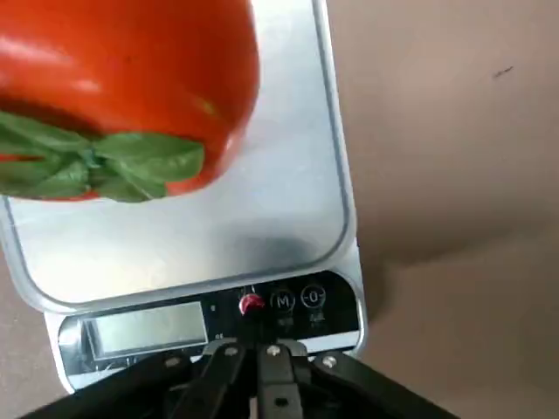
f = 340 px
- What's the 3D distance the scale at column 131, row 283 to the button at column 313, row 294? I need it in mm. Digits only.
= 81
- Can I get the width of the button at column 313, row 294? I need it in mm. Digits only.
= 12
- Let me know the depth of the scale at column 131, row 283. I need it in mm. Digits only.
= 143
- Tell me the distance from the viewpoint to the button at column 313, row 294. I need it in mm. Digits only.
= 162
